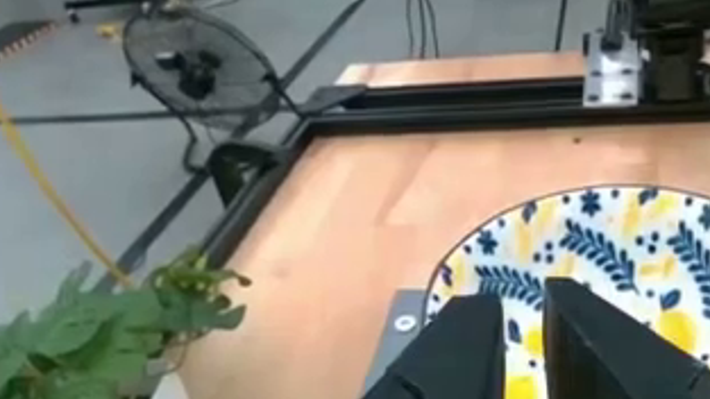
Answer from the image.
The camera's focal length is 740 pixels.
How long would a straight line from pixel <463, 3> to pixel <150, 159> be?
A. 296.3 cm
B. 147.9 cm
B. 147.9 cm
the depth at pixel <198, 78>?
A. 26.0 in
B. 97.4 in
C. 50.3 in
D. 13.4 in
B. 97.4 in
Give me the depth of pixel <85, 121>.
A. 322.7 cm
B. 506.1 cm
A. 322.7 cm
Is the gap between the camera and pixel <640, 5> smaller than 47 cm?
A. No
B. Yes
A. No
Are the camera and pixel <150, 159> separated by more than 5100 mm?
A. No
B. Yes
A. No
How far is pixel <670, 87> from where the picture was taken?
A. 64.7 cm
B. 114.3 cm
A. 64.7 cm
